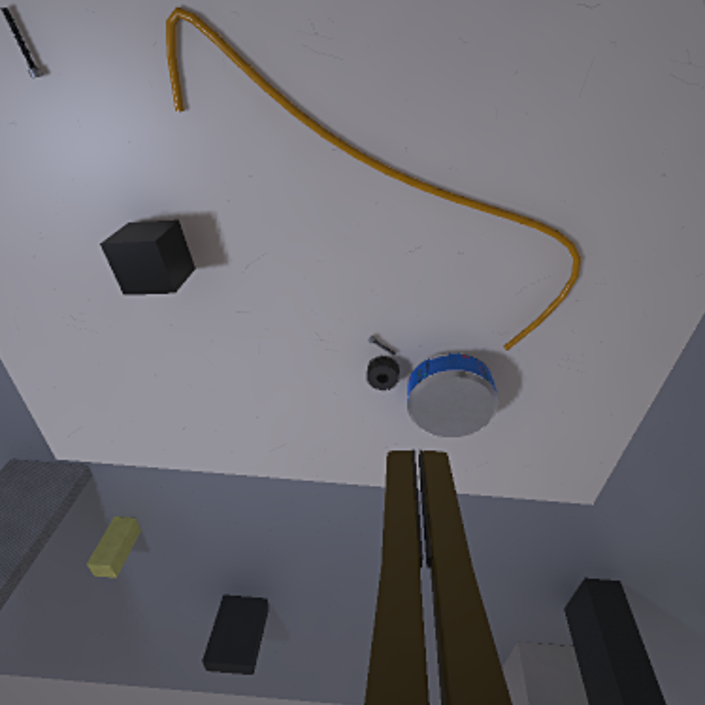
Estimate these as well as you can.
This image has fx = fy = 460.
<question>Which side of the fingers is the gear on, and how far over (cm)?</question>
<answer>0.8cm to the left.</answer>
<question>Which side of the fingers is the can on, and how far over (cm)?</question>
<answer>5.4cm to the right.</answer>
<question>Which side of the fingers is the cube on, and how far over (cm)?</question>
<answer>18.4cm to the left.</answer>
